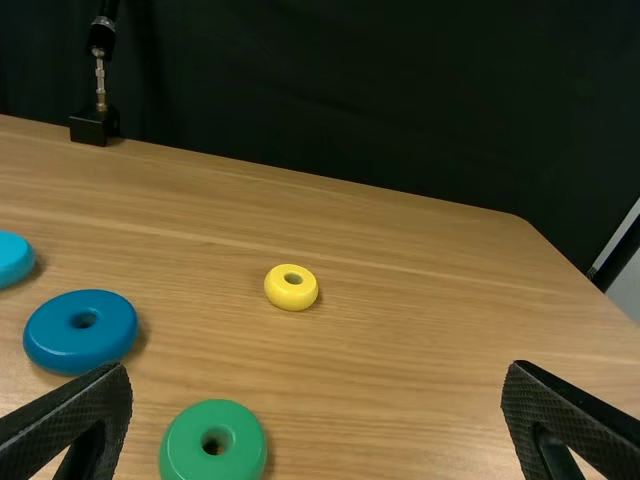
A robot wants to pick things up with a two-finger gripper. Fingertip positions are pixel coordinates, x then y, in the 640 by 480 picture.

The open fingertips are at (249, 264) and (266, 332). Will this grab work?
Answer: No

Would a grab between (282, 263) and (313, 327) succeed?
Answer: Yes

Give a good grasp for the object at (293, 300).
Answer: [[252, 283], [326, 302]]

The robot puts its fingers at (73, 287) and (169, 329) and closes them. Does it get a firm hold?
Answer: No

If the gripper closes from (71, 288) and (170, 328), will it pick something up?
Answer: No

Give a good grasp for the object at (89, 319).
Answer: [[3, 352], [152, 324]]

